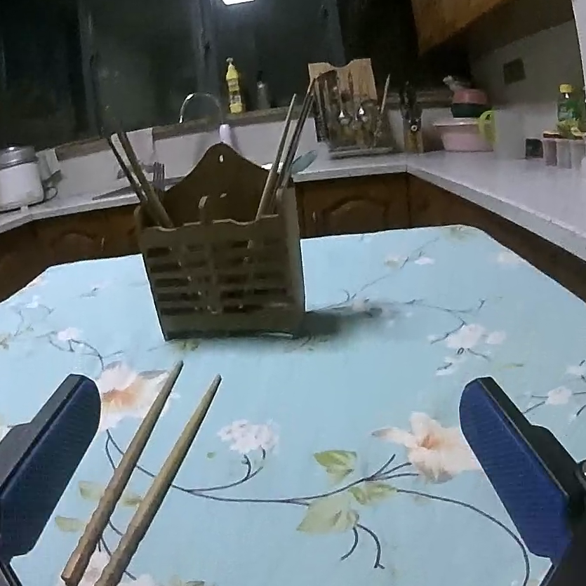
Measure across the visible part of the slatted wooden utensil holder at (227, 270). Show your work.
Real span ≈ 19.3 cm
Edge pixels: (211, 146), (225, 333)
Span in pixels = √((225 − 211)² + (333 − 146)²) = 188 px
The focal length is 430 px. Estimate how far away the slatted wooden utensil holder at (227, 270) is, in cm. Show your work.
Depth = focal length × real span / span in pixels = 430 × 19.3 / 188 = 44.1 cm
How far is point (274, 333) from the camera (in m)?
0.42
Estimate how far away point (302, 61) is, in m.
1.97
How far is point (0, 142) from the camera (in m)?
2.18
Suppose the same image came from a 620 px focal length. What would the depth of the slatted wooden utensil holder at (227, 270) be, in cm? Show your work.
Depth = focal length × real span / span in pixels = 620 × 19.3 / 188 = 63.6 cm
